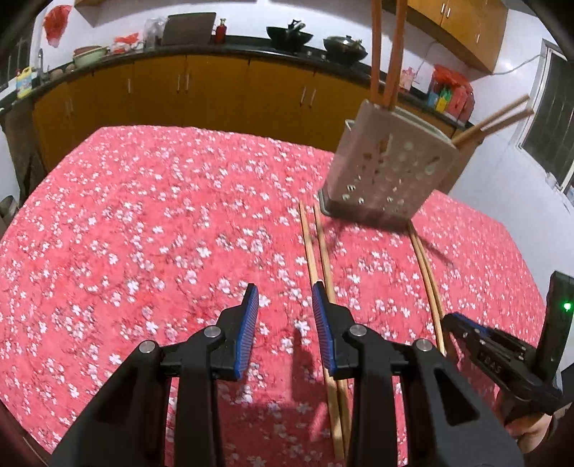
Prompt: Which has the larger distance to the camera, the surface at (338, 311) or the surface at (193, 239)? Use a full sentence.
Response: Comparing the surface at (338, 311) with the surface at (193, 239), the object at greater depth is the surface at (193, 239).

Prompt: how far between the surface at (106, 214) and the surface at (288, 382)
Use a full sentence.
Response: The straight-line distance between the surface at (106, 214) and the surface at (288, 382) is 24.4 cm.

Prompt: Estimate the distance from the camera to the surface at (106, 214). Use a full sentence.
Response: The distance between the lens and the surface at (106, 214) is 18.5 cm.

